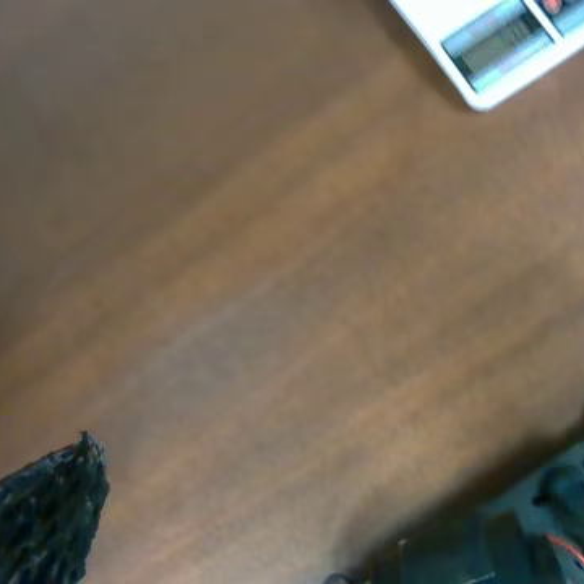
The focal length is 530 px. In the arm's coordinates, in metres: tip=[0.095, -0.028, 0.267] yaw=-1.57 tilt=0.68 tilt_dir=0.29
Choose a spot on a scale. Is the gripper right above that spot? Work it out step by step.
Scale: pixel (497, 41)
Going straight down, the gripper lands at: (449, 417)
Offset right in the image ≈ 0.043 m
Offset up in the image ≈ 0.271 m
Image right, in the arm's axes = (cos(yaw), sin(yaw)) = (cos(-1.57), sin(-1.57)) = (0.001, -1.000)
Image up, in the arm's axes = (-sin(yaw), cos(yaw)) = (1.000, 0.001)
Move = offset right × image right + offset up × image up = 0.043 × (0.001, -1.000) + 0.271 × (1.000, 0.001) = (0.271, -0.043) m
New position = tip + move = (0.095, -0.028) + (0.271, -0.043) = (0.366, -0.071) m
Length of the move = √(0.271² + (-0.043)²) = 0.274 m
Lined up (within 0.02 m)? 0.274 ≥ 0.02, so no
